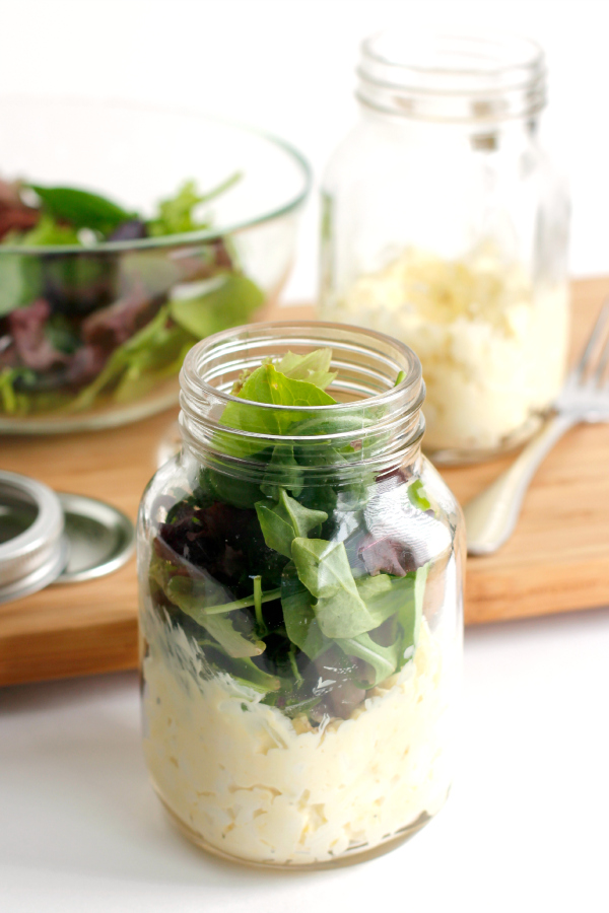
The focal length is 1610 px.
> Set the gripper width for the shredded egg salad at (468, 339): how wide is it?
approx. 8.3cm
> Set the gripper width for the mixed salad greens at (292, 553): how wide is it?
approx. 8.0cm
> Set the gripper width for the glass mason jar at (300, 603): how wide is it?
approx. 9.0cm
